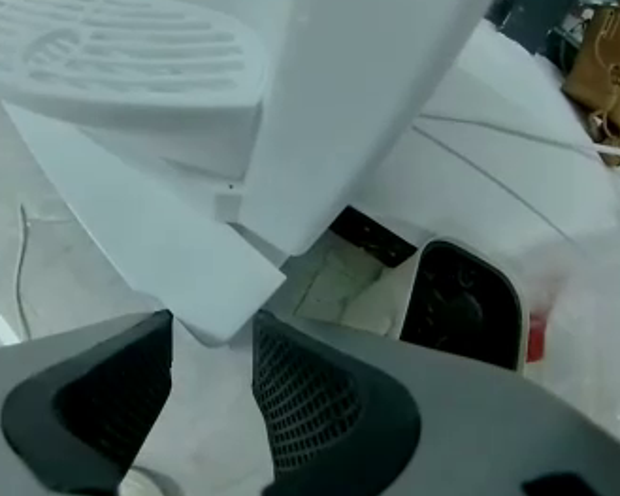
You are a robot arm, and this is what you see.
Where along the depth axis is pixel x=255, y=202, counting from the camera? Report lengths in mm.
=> 85 millimetres
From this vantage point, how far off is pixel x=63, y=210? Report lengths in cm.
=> 40.0 centimetres
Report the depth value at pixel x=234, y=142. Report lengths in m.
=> 0.064 metres
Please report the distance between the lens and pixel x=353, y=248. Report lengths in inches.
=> 22.9 inches
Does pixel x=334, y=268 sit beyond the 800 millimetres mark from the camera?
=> no
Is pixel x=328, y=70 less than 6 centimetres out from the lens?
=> yes
